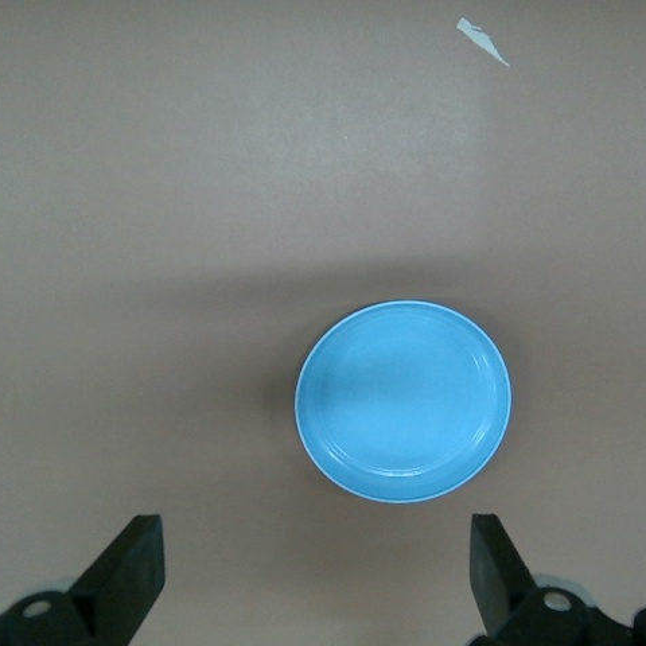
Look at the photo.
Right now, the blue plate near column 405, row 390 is 33 cm from the gripper tips.
